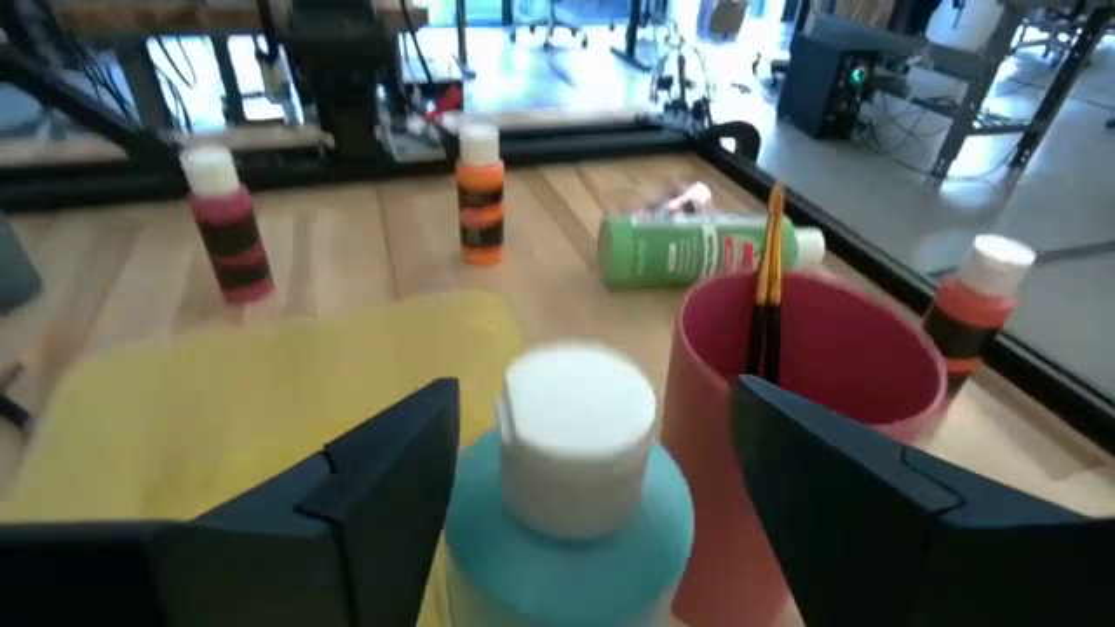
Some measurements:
1. How far from the camera would you say the white cap at x=567, y=471 is?
About 9cm
2. Tell me if the white cap at x=567, y=471 would slide into a 6cm opening without touching the sides. Write 1 for yes and 0 for no.
1
